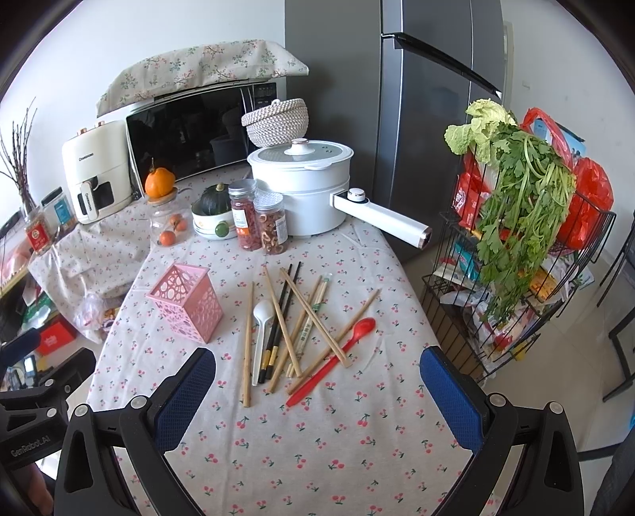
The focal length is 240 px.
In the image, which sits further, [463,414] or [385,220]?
[385,220]

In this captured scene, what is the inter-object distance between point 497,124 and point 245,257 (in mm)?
520

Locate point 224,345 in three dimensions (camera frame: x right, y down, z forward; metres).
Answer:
(-0.145, 0.101, 0.345)

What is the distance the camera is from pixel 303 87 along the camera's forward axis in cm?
71.2

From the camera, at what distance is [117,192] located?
0.513 meters

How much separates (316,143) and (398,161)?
0.731 feet

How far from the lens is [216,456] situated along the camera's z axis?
220 mm

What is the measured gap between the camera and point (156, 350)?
0.329 metres

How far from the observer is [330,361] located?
327 mm

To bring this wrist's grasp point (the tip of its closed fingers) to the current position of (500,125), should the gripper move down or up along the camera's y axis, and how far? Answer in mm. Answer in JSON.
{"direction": "up", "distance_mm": 248}

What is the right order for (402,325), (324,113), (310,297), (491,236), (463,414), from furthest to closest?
1. (324,113)
2. (310,297)
3. (402,325)
4. (491,236)
5. (463,414)

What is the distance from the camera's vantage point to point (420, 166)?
2.105ft

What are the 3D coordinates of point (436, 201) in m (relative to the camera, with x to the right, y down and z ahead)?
(0.435, -0.292, 0.808)

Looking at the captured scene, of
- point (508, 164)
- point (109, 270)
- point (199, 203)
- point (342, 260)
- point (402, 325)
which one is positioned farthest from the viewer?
point (109, 270)

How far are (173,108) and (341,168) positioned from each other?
1.578 ft

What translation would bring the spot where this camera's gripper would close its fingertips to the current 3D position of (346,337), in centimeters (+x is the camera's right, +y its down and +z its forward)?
(3.9, 5.0, 22.9)

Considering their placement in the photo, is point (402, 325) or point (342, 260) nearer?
point (402, 325)

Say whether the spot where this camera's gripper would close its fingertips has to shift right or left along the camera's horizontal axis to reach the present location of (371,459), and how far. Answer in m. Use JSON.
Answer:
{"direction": "right", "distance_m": 0.058}

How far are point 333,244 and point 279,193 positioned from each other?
16.1cm

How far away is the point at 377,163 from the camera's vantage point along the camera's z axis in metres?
0.627

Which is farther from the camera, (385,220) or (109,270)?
(109,270)

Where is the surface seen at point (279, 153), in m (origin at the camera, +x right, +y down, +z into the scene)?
(-0.089, -0.281, 0.488)

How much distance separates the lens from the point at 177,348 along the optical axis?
336 millimetres

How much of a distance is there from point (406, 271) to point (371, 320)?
58.9 cm

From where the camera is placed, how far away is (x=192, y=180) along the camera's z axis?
0.629 m

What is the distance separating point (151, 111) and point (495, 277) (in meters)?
0.807

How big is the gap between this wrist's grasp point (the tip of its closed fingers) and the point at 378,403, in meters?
0.202
